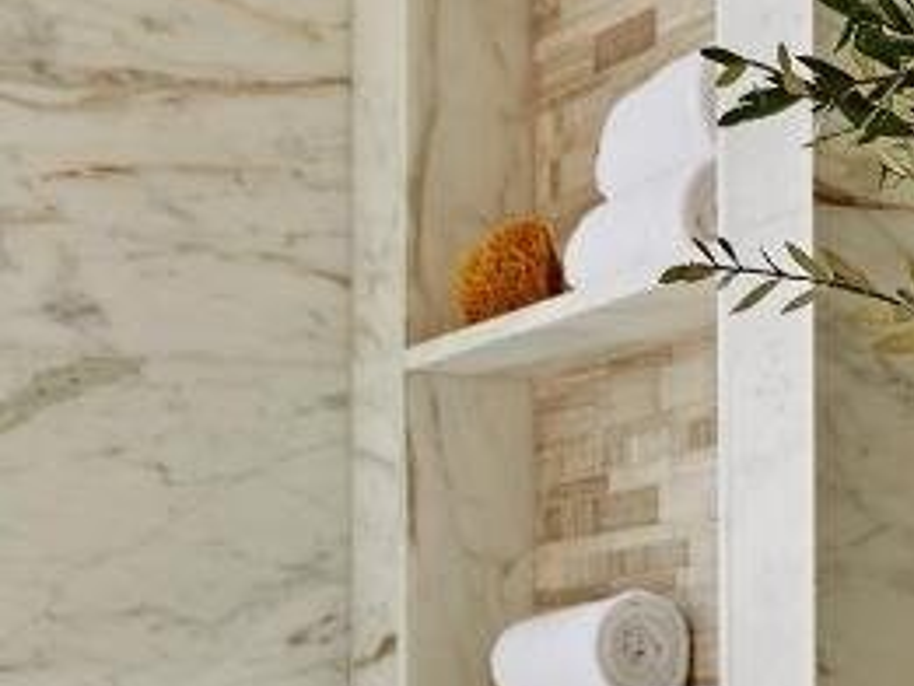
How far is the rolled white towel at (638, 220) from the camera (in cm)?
322.1
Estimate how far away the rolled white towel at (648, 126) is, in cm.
322.3
